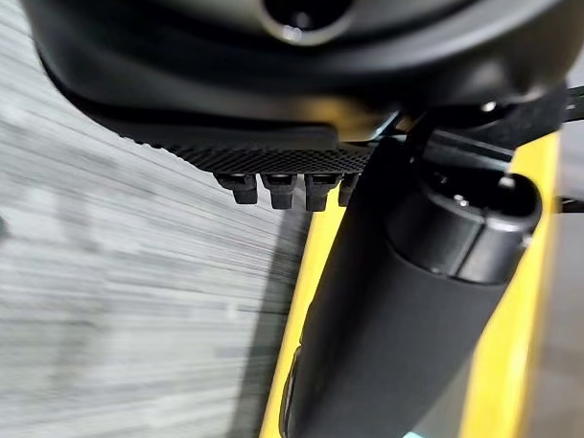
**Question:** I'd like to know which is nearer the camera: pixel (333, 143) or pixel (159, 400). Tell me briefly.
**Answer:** Going with pixel (333, 143).

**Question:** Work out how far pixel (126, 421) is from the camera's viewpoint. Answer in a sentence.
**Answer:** I'd estimate 23.9 inches.

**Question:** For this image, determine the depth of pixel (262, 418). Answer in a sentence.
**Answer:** Its depth is about 34.2 inches.

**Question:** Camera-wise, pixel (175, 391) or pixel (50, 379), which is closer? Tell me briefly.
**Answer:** Pixel (50, 379), it seems.

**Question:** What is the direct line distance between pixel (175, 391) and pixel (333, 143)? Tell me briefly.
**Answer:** About 31.3 inches apart.

